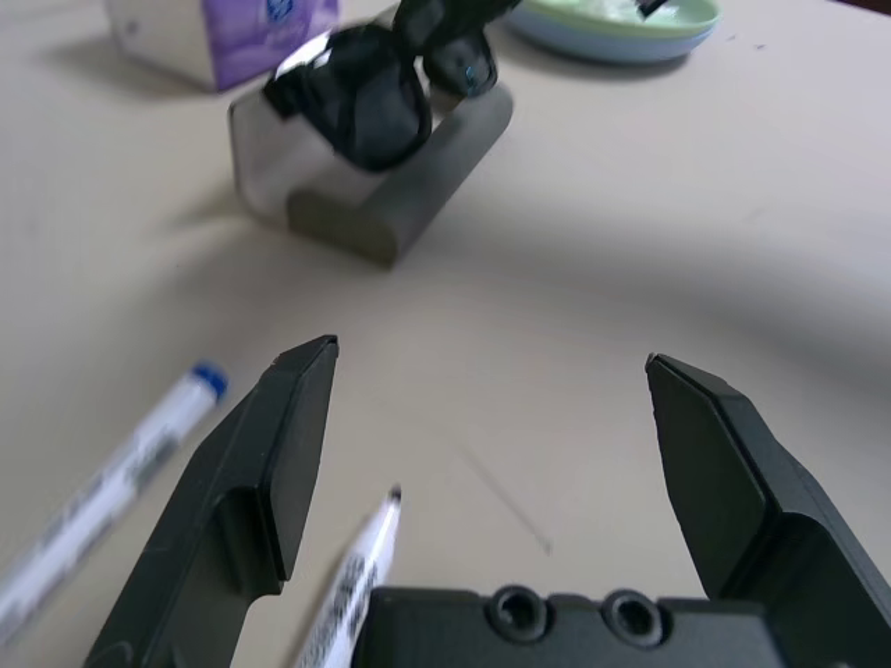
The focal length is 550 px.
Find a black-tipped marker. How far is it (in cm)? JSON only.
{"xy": [355, 576], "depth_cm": 16.2}
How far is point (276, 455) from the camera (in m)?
0.08
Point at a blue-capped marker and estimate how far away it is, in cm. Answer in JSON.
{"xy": [105, 487], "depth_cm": 16.3}
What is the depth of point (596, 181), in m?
0.33
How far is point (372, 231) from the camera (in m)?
0.24
